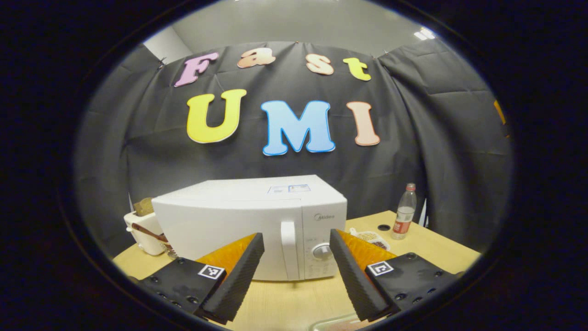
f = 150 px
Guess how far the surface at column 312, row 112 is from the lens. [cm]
73.0 centimeters
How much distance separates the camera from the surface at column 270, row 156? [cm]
69.9 centimeters
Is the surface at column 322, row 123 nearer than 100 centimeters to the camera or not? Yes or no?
Yes
